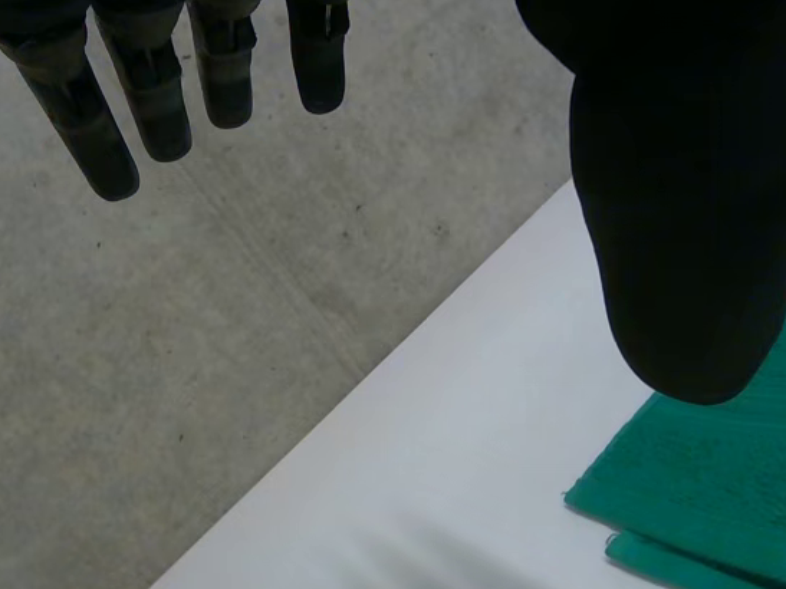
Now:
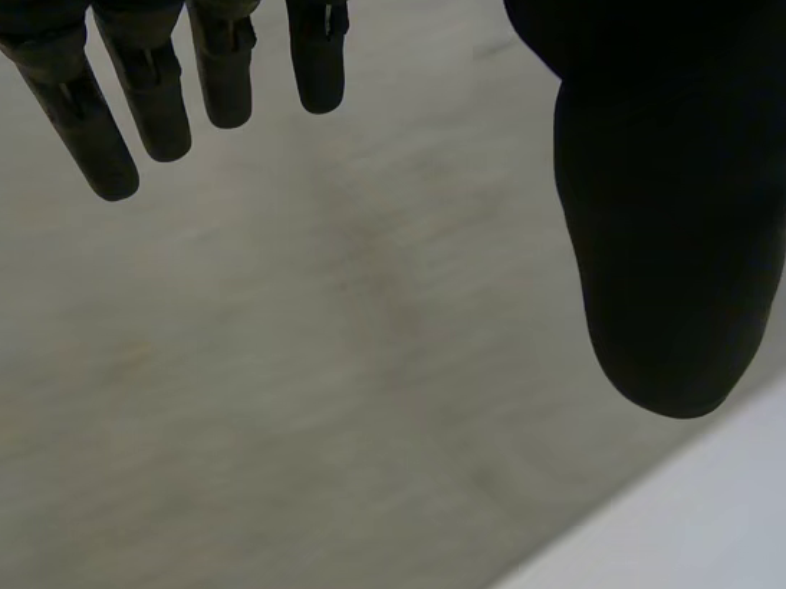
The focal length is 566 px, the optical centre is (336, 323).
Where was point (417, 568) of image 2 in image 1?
[277, 388]
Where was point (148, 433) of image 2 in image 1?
out of view
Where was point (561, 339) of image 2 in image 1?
[377, 158]
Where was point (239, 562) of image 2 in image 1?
[104, 416]
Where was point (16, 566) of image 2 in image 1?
out of view
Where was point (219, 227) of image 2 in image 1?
out of view
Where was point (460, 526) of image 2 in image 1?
[311, 344]
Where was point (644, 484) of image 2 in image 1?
[472, 277]
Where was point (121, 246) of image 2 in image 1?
out of view
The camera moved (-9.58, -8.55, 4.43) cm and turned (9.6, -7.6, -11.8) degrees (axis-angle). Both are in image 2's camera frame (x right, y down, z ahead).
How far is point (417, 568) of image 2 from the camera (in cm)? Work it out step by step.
Match in image 1: (277, 388)
Lens distortion: small
With the camera's turn undone = (277, 388) rotated by (-9.6, 7.6, 11.8) degrees = (329, 479)
Disparity in y = 479 - 568 = -89 px
Pixels from centre = 479 - 323 = 156 px
Depth = (focal length * move down - pixels from centre * move ahead) / disparity = (566 * (-8.55) - 156 * 4.43) / (-89) = (-4839.3 - 691.08) / (-89) = -5530.38 / (-89) = 62.1 cm
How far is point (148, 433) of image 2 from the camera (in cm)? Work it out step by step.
Match in image 1: out of view, so can't triangulate
Depth ≈ 56.2 cm
